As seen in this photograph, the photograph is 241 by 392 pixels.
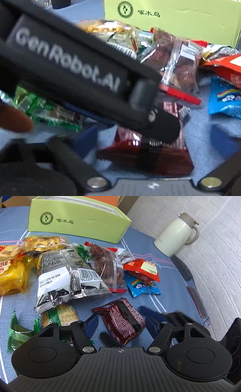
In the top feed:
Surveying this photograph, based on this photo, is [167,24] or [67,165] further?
[167,24]

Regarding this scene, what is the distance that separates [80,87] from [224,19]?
0.321 m

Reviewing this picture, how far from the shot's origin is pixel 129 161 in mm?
138

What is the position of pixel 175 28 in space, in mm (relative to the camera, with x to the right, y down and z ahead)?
(102, -130, 337)

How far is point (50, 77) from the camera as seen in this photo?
51 millimetres

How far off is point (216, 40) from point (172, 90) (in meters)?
0.195

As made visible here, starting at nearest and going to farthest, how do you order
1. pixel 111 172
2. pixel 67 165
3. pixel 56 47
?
pixel 56 47, pixel 67 165, pixel 111 172

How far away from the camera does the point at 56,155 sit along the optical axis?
0.078 metres

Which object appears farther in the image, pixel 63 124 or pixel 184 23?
pixel 184 23

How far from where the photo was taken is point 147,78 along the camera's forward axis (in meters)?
0.061

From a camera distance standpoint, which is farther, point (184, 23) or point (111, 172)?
point (184, 23)

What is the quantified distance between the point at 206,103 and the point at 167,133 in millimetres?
118

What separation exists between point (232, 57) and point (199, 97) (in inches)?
2.26

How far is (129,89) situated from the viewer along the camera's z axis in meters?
0.064

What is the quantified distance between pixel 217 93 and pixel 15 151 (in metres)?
0.194

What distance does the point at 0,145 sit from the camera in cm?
16.7

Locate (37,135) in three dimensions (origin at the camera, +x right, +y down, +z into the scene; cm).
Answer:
(-8.2, 3.8, 17.7)

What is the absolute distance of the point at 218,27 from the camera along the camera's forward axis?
0.294 m

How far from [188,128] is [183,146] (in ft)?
0.165

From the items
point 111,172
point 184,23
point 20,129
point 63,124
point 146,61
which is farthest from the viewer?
point 184,23

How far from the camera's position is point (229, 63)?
16.9cm

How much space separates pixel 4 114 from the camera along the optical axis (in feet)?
0.350

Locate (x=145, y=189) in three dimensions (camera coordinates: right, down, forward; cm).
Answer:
(0.7, 2.9, 5.6)
